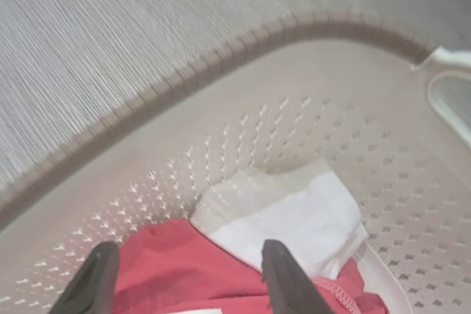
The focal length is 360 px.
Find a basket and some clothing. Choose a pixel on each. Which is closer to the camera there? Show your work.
Basket: at (466, 153), depth ≈ 17.0 cm
Clothing: at (293, 206), depth ≈ 25.1 cm
Depths: 17.0 < 25.1
Answer: basket
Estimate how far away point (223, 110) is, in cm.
19.9
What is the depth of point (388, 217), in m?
0.23
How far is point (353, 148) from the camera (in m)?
0.22
